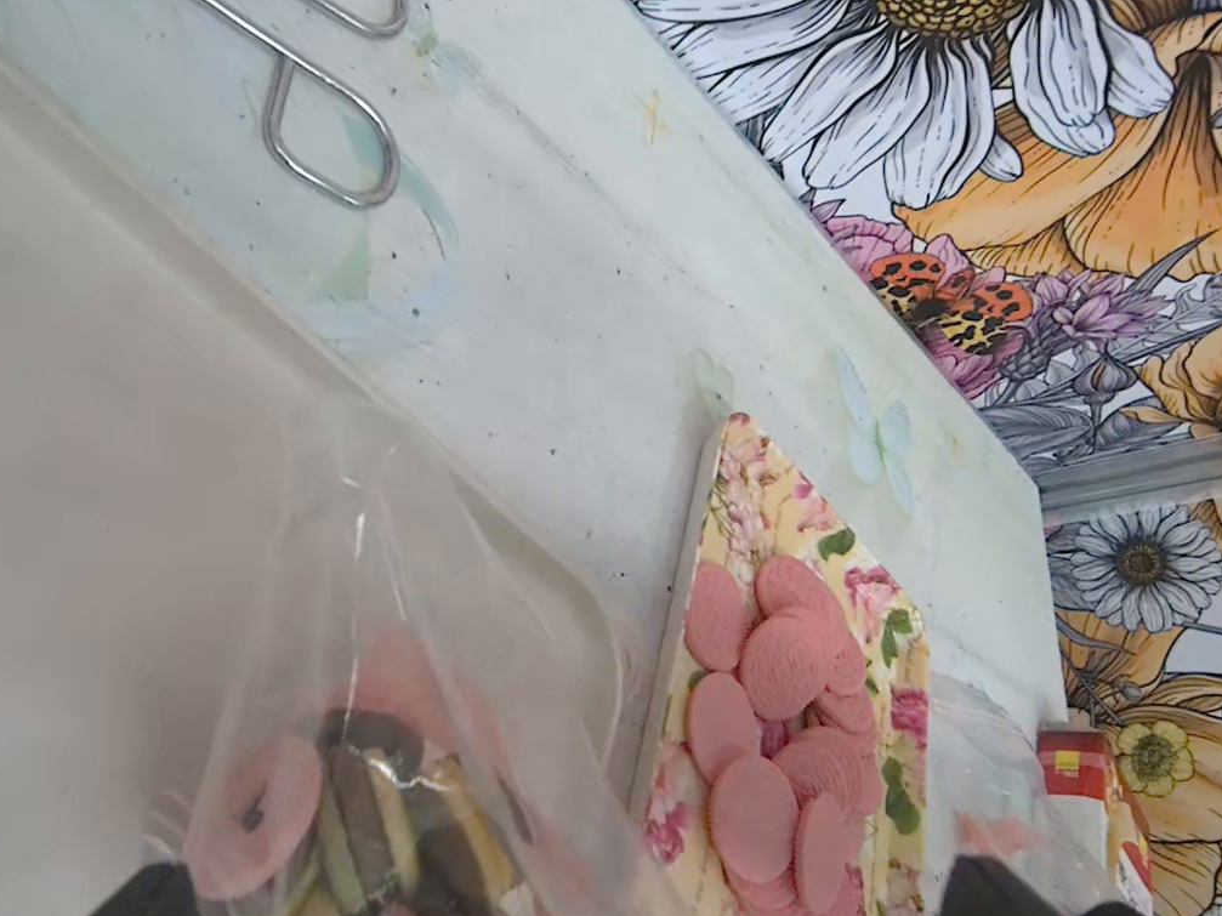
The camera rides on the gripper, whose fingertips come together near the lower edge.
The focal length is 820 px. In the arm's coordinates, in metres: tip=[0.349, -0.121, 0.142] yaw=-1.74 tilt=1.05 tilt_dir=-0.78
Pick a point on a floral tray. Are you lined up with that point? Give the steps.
Floral tray: pixel (890, 881)
Where the gripper would land, going straight down: (159, 832)
Gap right in the picture ≈ 0.359 m
Gap up in the picture ≈ -0.044 m
Picture right, in the arm's axes = (cos(yaw), sin(yaw)) = (cos(-1.74), sin(-1.74)) = (-0.168, -0.986)
Picture up, in the arm's axes = (-sin(yaw), cos(yaw)) = (0.986, -0.168)
Move = gap right × picture right + gap up × picture up = 0.359 × (-0.168, -0.986) + (-0.044) × (0.986, -0.168) = (-0.104, -0.347) m
Target = tip + move = (0.349, -0.121) + (-0.104, -0.347) = (0.245, -0.468) m
Length of the move = √((-0.104)² + (-0.347)²) = 0.362 m
Lined up (within 0.02 m)? 0.362 ≥ 0.02, so no
